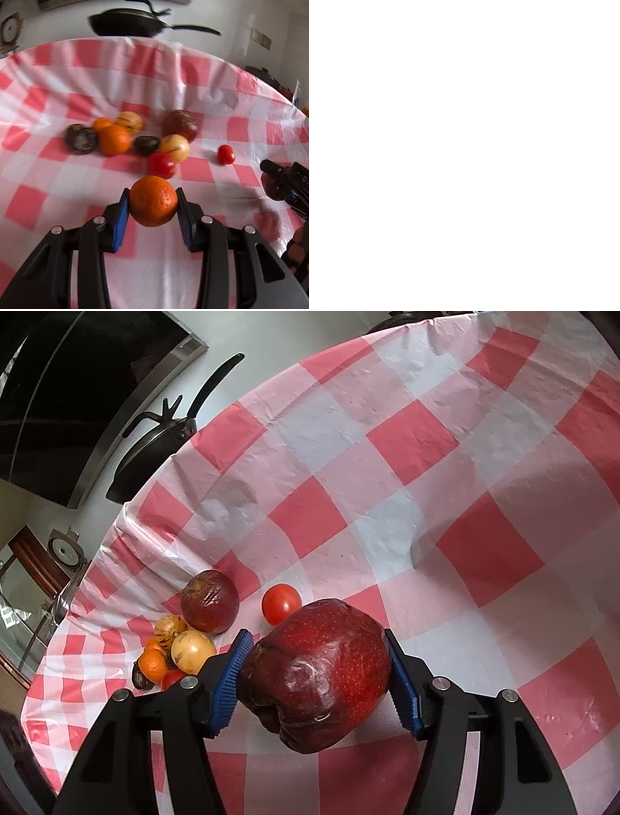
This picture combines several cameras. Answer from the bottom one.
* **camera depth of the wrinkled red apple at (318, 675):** 7.3 cm
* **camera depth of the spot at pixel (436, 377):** 14.1 cm
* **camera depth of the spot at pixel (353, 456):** 19.1 cm
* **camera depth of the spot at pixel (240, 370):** 57.5 cm
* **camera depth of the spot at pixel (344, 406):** 17.1 cm
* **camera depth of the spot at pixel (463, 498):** 12.8 cm
